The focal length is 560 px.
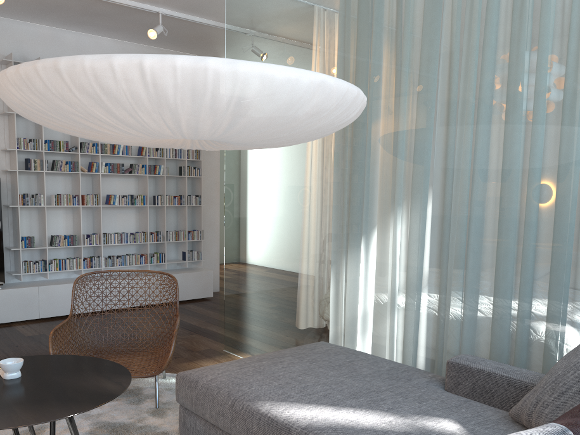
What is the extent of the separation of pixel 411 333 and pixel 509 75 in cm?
135

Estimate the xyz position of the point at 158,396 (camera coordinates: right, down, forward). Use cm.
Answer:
(-76, 103, 317)

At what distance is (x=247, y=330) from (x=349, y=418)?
7.15 feet

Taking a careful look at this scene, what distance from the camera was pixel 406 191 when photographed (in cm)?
298

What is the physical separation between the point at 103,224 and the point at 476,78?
441 centimetres

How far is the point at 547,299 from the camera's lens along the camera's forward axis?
2.40m

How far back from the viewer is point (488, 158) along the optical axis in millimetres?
2622

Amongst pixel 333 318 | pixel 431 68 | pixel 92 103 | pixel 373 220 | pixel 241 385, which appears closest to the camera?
pixel 92 103

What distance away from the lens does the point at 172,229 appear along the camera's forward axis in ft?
21.3

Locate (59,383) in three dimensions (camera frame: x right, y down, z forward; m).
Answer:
(-0.92, 0.67, 2.20)

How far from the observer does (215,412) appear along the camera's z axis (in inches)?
90.8

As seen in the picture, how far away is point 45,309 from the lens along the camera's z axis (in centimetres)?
526

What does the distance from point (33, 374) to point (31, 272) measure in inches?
130

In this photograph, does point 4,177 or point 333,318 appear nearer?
point 333,318

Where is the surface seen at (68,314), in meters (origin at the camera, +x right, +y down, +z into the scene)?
(-2.16, 0.94, 5.40)

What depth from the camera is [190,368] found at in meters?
3.89

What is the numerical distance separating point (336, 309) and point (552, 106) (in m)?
1.65

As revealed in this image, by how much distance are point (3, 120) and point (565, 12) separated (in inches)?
189

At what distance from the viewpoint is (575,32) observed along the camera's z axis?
91.7 inches

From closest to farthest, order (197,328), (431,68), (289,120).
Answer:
(289,120)
(431,68)
(197,328)

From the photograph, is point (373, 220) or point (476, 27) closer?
point (476, 27)

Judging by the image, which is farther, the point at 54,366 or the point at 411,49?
the point at 411,49

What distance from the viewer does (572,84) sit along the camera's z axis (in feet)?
7.66
